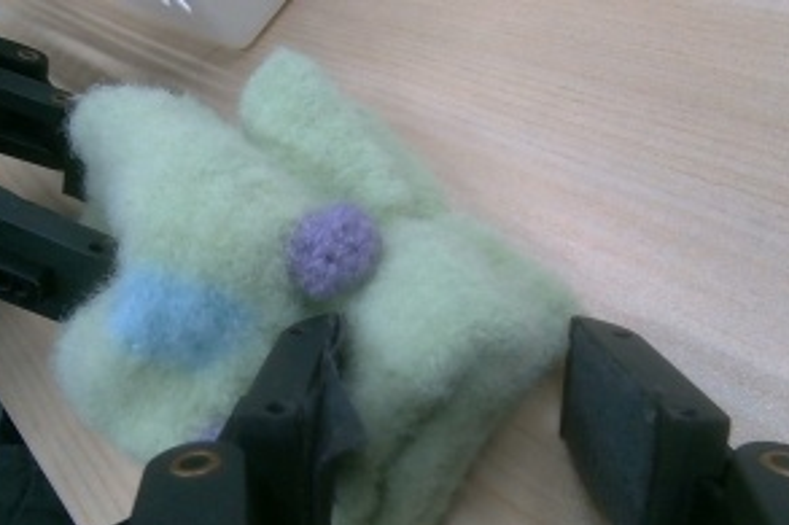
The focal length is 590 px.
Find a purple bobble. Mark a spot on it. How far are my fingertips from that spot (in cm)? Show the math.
Where the fingertips would meet: pixel (446, 357), depth ≈ 11.2 cm
Purple bobble: pixel (335, 238), depth ≈ 9.5 cm
Forward = object depth − fingertip depth = 9.5 − 11.2 = -1.7 cm
Right of the fingertips ≈ -1.9 cm
Down from the fingertips ≈ -2.0 cm
Straight-line distance = √(forward² + right² + down²) = √((-1.7)² + (-1.9)² + (-2.0)²) = 3.2 cm
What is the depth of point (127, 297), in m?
0.108
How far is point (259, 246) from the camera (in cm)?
10.9
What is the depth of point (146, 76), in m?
0.224
